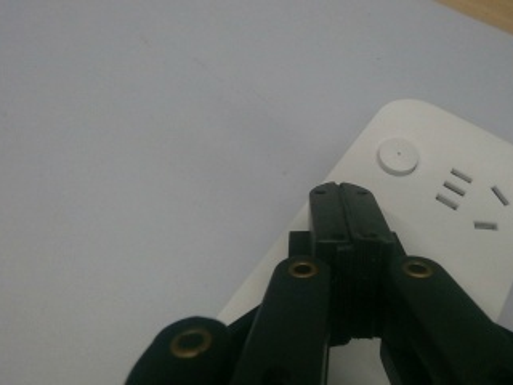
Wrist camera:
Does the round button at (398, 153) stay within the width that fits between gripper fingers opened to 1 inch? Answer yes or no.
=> yes
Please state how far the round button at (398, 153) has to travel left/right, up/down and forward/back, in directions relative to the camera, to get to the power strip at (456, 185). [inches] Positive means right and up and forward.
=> 0.7, -0.5, -0.2
